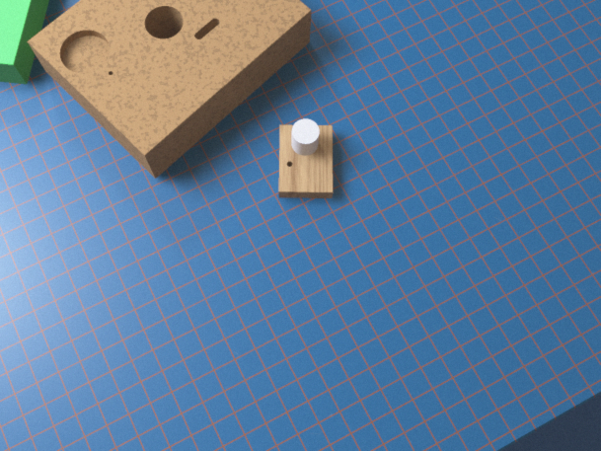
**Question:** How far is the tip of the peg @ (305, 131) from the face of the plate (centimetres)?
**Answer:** 3 centimetres

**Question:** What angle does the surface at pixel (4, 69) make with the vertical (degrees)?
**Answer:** 0 deg

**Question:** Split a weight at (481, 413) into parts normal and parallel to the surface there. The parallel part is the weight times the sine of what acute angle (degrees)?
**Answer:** 0 deg

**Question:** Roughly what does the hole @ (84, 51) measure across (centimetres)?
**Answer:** 5 centimetres

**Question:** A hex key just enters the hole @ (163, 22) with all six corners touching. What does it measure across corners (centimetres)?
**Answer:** 4 centimetres

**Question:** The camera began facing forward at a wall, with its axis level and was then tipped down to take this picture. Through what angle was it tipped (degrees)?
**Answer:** 72 deg

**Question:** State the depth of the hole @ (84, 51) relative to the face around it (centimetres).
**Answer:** 1 centimetre

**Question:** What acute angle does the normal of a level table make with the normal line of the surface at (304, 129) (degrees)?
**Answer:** 0 deg

